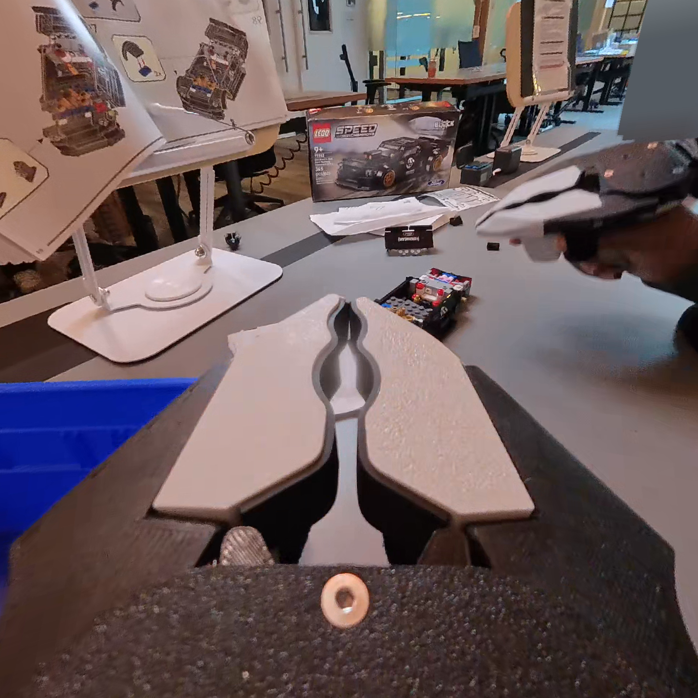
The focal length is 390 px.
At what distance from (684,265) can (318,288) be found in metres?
0.34

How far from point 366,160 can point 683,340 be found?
542mm

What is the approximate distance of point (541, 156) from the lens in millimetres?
1145

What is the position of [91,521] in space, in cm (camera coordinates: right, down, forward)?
(-4.0, 2.6, 6.3)

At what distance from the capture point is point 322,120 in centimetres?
62.6

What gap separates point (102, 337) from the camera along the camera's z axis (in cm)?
39.3

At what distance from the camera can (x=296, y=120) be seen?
2.08m

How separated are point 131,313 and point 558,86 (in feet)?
4.32

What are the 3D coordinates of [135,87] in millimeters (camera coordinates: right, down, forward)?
(-182, -224, 323)

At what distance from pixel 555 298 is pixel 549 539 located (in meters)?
0.42

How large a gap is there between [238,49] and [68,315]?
33.2 cm

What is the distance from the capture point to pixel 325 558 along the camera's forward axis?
0.22 meters

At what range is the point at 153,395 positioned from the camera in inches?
7.55

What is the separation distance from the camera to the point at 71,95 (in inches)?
10.10

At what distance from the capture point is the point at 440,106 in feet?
2.17

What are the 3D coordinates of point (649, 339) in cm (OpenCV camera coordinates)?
(27.8, -1.1, 36.1)

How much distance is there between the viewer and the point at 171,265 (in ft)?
1.69

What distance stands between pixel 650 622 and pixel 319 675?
43mm
